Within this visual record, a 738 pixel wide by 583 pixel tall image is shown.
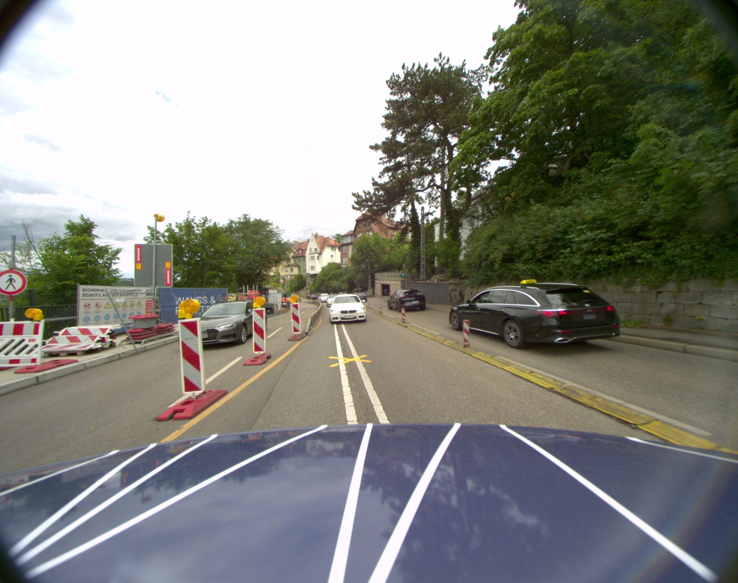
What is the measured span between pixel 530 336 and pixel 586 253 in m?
4.47

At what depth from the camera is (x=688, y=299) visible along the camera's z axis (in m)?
6.10

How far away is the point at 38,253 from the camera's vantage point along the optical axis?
34.2 feet

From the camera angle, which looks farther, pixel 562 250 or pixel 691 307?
pixel 562 250

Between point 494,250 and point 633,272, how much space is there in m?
5.02

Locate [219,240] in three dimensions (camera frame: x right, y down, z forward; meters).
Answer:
(-12.18, -4.31, 20.86)

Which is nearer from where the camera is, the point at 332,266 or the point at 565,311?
the point at 565,311

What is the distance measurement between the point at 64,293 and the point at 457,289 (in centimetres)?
1945

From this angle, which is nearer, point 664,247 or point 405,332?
point 664,247

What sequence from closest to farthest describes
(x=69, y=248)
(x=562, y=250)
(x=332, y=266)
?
(x=562, y=250), (x=69, y=248), (x=332, y=266)

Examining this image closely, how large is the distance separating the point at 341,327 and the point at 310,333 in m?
1.91

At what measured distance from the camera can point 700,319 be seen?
232 inches

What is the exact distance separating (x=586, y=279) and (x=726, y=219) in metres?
3.32

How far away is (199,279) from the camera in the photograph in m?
19.4

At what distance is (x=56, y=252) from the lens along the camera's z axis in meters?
9.99

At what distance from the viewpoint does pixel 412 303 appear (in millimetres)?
16037

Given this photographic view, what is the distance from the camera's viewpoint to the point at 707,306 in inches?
228

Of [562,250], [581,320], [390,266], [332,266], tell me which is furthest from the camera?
[332,266]

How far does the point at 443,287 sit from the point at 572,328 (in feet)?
46.4

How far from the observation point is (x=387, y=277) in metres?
41.4

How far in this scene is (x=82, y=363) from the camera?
6632 mm

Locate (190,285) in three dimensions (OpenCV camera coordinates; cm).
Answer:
(-1382, -69, 1996)

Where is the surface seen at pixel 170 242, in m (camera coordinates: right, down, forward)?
(-13.56, -3.49, 17.61)
